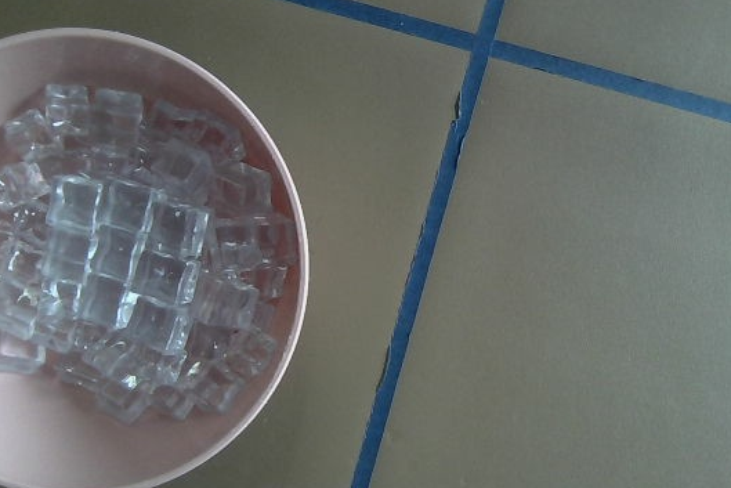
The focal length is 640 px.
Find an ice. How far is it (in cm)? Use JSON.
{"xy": [11, 355], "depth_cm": 32.3}
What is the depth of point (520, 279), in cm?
36.6
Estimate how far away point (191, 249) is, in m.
0.31
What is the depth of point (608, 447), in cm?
36.9
